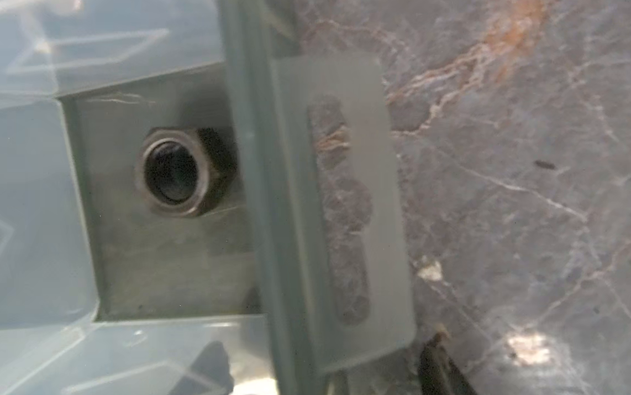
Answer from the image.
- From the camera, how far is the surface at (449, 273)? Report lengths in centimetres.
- 9.7 centimetres
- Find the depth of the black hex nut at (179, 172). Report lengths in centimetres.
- 10.3 centimetres
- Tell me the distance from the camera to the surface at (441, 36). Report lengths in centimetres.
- 8.7 centimetres
